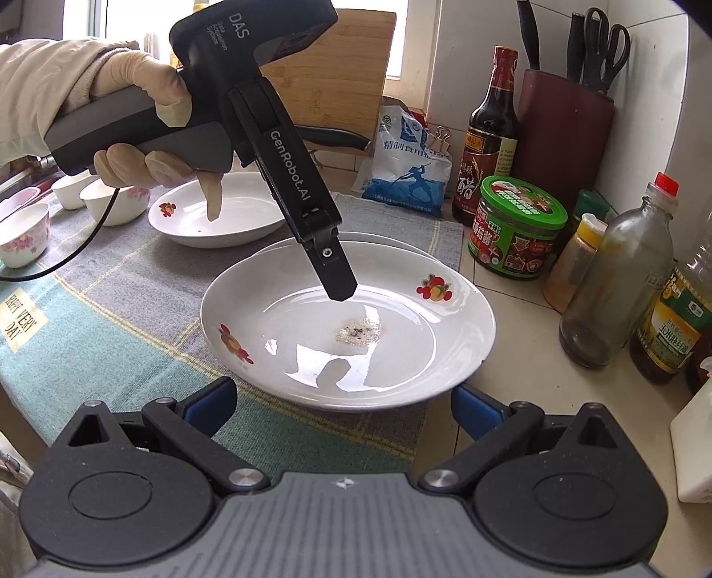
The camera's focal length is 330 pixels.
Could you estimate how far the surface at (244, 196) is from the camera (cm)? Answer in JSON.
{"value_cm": 40.3}
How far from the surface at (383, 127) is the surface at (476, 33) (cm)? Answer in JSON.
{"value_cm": 21.6}
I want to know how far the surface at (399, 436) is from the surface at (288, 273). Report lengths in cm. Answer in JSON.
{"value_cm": 15.3}
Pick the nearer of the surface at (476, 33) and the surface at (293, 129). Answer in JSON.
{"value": "surface at (293, 129)"}
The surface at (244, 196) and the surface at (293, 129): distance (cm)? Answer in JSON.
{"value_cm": 30.0}
